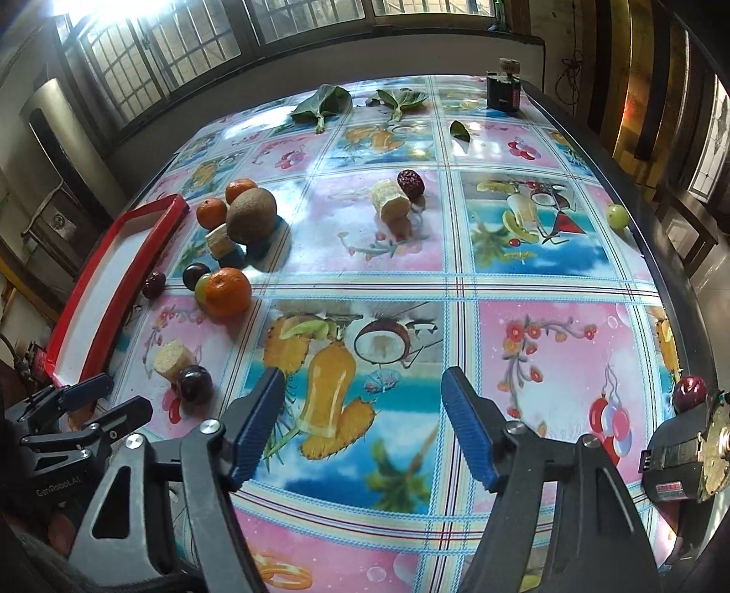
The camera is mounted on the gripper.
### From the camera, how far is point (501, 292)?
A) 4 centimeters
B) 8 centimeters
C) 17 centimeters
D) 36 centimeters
C

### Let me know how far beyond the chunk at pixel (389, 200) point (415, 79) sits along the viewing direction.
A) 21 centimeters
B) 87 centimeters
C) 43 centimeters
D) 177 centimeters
A

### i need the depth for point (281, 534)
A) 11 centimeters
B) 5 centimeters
A

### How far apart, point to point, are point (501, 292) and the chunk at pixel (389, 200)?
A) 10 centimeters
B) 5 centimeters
A

